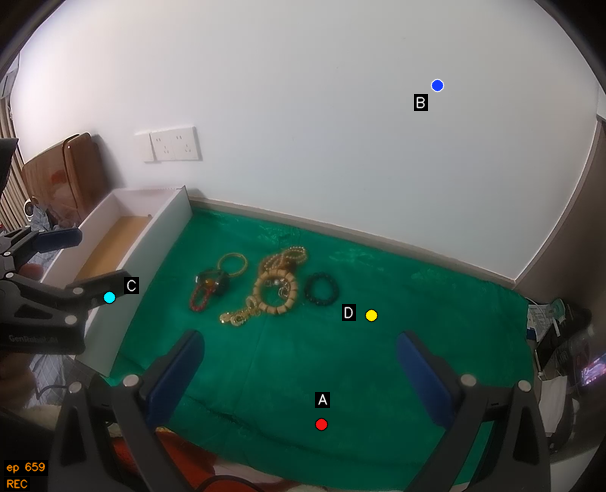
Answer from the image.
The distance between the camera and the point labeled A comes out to 292 mm.
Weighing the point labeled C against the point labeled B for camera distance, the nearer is the point labeled C.
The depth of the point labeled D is 420 mm.
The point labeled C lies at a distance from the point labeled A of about 329 mm.
